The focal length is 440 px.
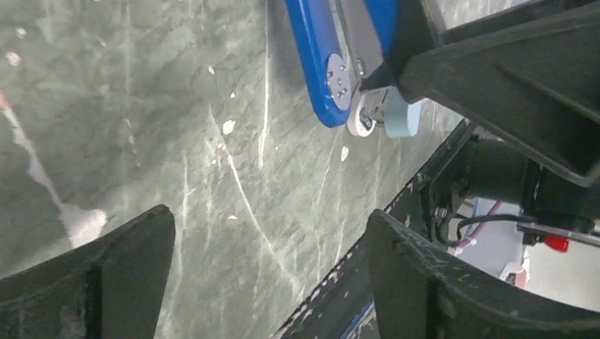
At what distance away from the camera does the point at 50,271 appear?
0.088 m

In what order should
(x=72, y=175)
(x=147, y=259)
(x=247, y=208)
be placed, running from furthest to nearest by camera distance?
(x=247, y=208) → (x=72, y=175) → (x=147, y=259)

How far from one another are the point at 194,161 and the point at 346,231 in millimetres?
150

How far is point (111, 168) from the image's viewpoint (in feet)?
0.554

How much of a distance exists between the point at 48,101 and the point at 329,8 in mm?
123

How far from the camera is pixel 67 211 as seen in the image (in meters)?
0.158

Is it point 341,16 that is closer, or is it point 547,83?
point 547,83

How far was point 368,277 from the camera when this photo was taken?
0.353 metres

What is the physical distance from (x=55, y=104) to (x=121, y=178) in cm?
3.8

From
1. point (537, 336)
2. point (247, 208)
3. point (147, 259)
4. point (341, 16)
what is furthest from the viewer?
point (247, 208)

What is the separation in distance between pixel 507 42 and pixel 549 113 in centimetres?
3.2

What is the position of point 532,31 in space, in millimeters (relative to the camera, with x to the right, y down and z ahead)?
(83, -50, 159)

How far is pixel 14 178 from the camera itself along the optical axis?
14.2 cm

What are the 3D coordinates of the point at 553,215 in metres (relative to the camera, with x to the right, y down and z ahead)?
(0.227, 0.041, 0.400)

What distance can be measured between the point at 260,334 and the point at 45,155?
0.534 feet

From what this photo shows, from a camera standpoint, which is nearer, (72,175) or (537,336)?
(537,336)

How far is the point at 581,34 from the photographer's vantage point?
15.5 cm

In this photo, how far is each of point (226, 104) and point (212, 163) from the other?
0.029 meters

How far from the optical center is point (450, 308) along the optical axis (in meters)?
0.074

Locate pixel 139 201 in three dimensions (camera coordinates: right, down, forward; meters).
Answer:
(-0.067, 0.013, 0.180)

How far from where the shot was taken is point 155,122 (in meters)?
0.181

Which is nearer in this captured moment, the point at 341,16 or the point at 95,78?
the point at 95,78

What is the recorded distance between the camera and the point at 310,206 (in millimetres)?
277
